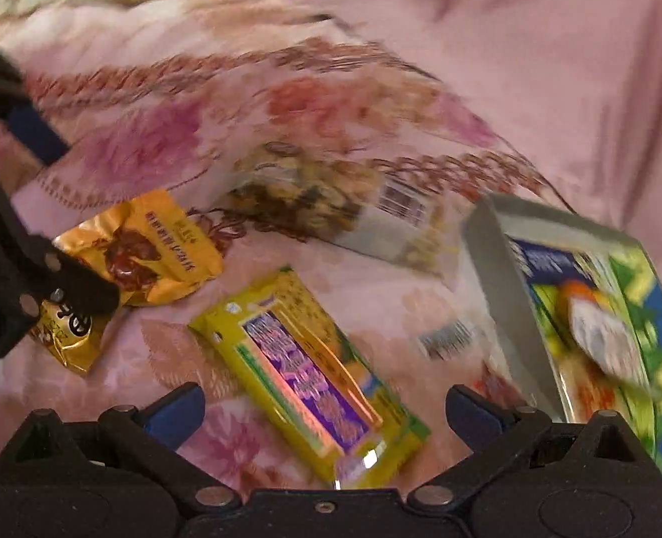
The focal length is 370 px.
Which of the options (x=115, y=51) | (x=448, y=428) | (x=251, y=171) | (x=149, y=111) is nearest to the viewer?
(x=448, y=428)

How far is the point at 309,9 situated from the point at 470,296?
38.1 centimetres

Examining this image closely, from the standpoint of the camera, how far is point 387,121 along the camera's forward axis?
0.292 m

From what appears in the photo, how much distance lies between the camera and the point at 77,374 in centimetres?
12.7

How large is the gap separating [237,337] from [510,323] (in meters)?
0.150

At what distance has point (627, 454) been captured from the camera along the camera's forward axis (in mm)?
58

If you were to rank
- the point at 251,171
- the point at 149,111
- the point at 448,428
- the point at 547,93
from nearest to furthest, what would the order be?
the point at 448,428 < the point at 251,171 < the point at 149,111 < the point at 547,93

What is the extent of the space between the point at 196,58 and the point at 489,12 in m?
0.391

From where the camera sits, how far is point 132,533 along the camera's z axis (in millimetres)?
39

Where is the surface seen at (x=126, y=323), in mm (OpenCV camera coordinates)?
(-92, 23, 148)

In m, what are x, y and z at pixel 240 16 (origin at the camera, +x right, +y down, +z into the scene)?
(-0.093, -0.269, 0.322)

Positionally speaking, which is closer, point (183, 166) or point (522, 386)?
point (522, 386)

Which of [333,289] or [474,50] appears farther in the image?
[474,50]

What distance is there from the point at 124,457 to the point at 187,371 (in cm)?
8.8

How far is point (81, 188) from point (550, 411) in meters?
0.277

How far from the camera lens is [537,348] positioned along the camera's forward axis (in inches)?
6.92

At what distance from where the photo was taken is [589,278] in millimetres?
263

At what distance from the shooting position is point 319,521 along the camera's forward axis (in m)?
0.049

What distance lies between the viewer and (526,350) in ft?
0.599

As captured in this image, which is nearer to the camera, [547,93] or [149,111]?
[149,111]

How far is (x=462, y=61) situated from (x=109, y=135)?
0.410m

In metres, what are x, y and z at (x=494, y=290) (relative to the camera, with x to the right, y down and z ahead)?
(0.100, 0.012, 0.213)

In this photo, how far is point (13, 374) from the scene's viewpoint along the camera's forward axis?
4.36 inches
